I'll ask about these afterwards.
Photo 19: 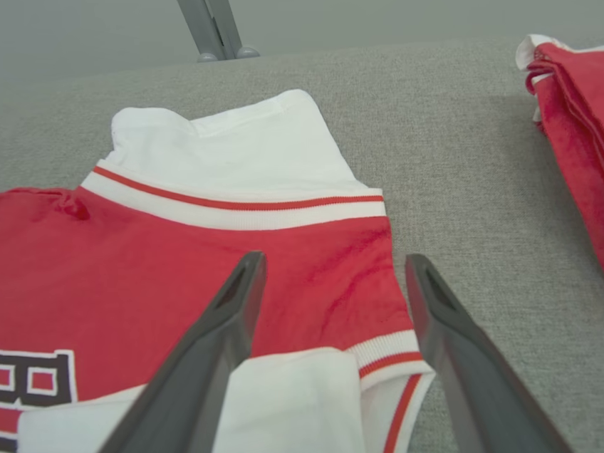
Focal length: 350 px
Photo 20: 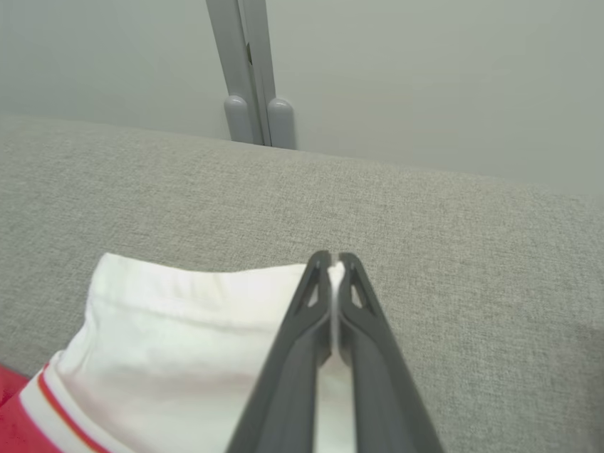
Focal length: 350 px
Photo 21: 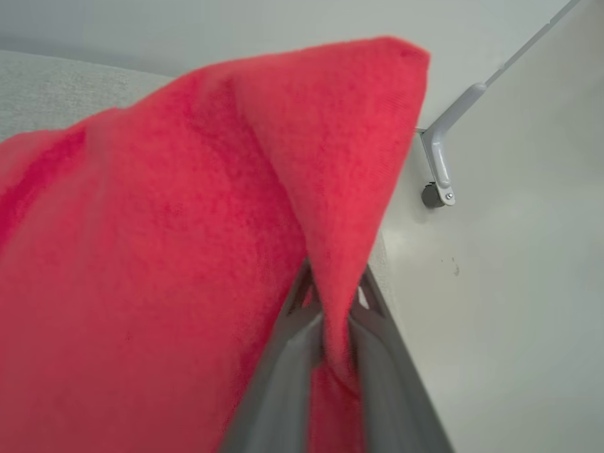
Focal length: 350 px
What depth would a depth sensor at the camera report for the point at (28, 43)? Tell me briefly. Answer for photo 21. That's 20.3in.
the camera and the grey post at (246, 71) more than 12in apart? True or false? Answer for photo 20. True
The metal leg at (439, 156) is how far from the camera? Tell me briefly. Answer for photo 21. Roughly 33.9in.
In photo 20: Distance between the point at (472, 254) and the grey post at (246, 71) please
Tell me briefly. Looks like 17.3in.
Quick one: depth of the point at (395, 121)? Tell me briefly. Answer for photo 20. Depth: 20.6in.
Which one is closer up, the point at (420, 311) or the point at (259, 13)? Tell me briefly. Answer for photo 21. The point at (259, 13) is nearer.
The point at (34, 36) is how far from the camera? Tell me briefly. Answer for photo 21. The point at (34, 36) sits about 20.0in away.
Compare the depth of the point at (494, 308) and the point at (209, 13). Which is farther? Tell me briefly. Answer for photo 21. Probably the point at (494, 308).
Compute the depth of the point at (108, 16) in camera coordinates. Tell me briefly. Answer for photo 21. Depth: 19.5in.
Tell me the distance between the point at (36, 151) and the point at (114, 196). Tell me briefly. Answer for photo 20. Estimated: 3.8in.
